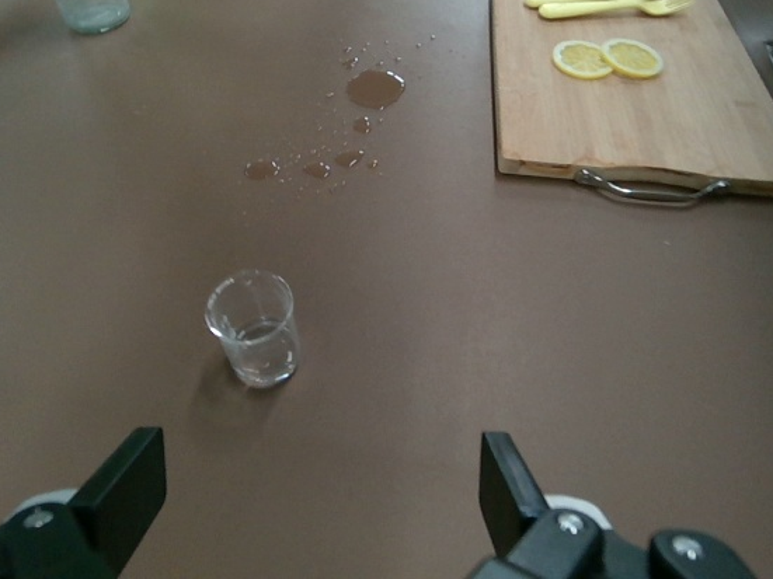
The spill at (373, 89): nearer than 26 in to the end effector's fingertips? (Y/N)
Y
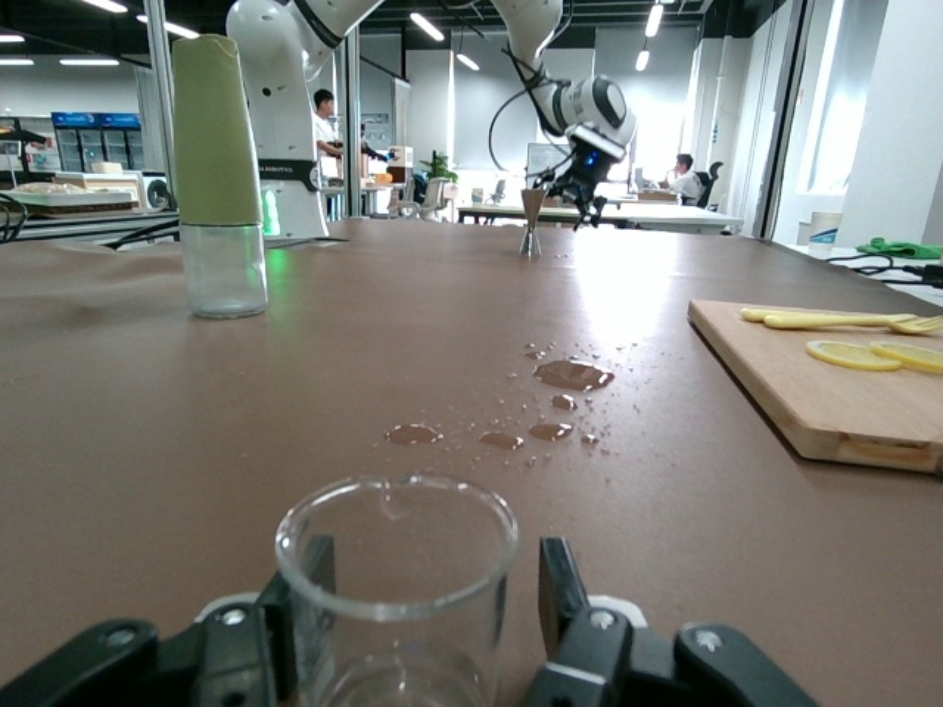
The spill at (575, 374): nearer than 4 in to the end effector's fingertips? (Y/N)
N
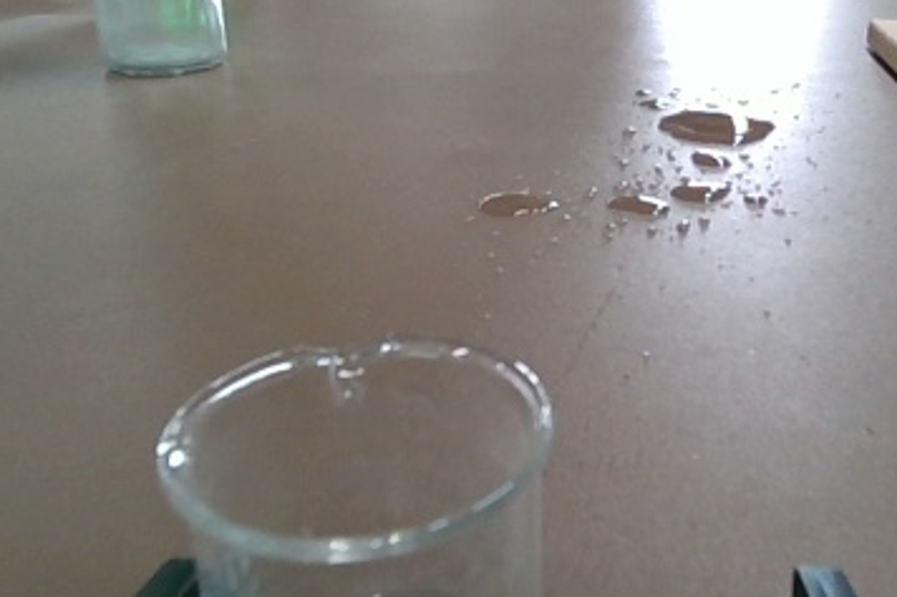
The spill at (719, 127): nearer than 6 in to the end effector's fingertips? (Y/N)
N
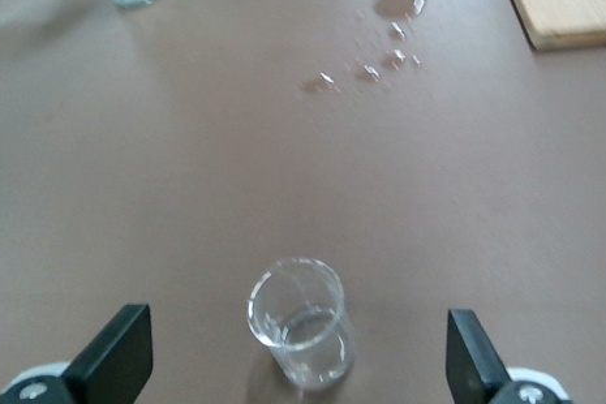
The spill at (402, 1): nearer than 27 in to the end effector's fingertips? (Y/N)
Y
